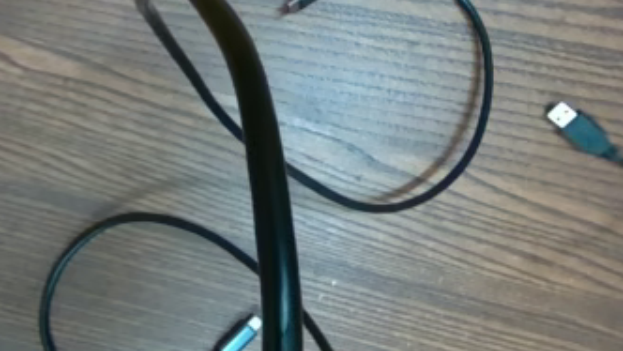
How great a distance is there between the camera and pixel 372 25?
1.142ft

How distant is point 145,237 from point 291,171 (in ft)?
0.290

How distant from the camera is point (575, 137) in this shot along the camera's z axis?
0.372m

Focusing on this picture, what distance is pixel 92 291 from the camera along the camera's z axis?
325mm

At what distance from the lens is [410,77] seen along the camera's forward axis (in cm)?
35.3

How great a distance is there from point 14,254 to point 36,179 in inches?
1.65

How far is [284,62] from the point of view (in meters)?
0.339

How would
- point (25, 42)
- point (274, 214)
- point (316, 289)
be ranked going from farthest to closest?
point (316, 289)
point (25, 42)
point (274, 214)

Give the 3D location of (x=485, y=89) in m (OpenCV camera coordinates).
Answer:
(0.101, -0.050, 0.362)

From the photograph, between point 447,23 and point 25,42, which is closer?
point 25,42

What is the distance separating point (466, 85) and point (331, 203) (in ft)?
0.344

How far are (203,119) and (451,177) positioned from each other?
0.146 metres

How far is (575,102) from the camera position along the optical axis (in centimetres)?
37.3

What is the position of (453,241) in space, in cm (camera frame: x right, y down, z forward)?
(8.3, 3.9, 36.3)

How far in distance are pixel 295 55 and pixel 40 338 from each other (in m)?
0.208

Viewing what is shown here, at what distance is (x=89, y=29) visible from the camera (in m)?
0.319

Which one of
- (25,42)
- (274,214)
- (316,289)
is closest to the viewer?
(274,214)

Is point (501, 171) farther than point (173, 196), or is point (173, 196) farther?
point (501, 171)

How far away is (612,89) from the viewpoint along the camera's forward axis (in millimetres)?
378

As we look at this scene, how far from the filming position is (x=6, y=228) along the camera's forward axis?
0.315 m

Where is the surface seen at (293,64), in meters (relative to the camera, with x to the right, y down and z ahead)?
(-0.010, -0.061, 0.341)

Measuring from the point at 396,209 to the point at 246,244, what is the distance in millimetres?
89
